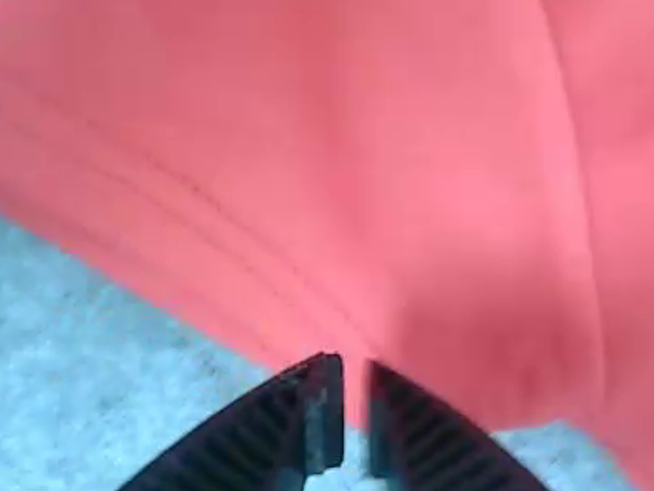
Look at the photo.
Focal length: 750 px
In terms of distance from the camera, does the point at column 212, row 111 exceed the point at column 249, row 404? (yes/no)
yes

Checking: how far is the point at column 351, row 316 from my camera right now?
about 154 millimeters

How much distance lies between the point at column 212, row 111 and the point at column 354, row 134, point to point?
about 25 millimeters

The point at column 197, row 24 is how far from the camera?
about 129 millimeters

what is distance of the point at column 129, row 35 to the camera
about 131 millimeters

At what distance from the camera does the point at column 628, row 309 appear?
about 146 millimeters

